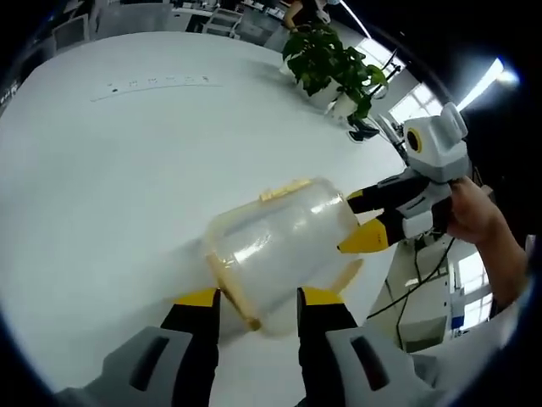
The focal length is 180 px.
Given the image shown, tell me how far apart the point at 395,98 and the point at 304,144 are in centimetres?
517.5

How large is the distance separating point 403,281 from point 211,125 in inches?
110.24

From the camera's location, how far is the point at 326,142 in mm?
423

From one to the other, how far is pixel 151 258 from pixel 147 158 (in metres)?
0.122

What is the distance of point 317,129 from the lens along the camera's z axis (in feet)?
1.412

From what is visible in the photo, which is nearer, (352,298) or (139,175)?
(139,175)

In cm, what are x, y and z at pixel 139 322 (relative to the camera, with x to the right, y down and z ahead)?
(-11.9, 10.9, 10.7)

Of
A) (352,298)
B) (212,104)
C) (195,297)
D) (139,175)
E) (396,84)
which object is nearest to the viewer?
(195,297)

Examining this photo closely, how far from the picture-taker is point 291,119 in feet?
1.269

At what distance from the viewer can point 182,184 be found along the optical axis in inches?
7.61

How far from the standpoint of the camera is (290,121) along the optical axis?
1.245ft

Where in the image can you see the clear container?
[279, 246]

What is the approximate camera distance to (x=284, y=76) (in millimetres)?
548

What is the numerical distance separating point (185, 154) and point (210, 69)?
315 millimetres

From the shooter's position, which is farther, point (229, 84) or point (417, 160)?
point (229, 84)

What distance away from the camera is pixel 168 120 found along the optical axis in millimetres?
220

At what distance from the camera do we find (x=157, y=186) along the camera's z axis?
17.5 centimetres

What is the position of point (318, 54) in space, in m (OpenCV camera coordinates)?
(0.154, -0.453, 0.382)
